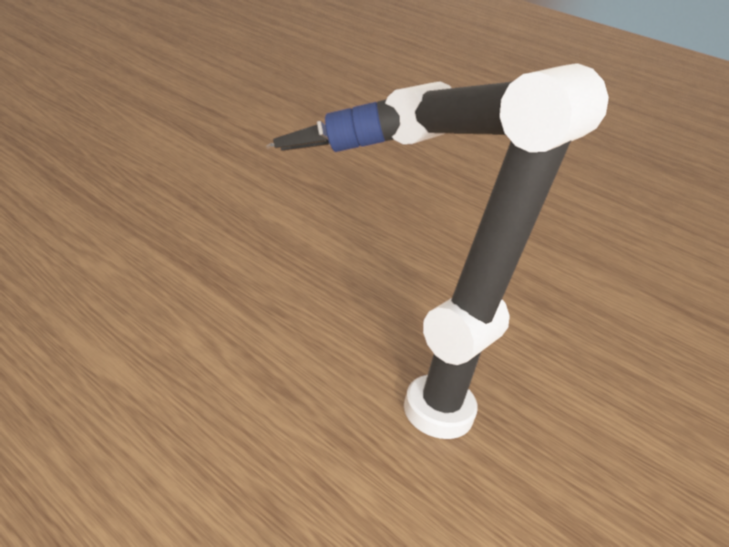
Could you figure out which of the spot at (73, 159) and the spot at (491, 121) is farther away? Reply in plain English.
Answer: That would be the spot at (73, 159).
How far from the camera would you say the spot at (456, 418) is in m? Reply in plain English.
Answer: I'd estimate 1.008 m.
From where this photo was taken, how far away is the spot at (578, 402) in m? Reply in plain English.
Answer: 1.140 m from the camera.
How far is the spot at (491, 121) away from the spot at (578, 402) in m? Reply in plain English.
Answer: Just about 0.574 m.
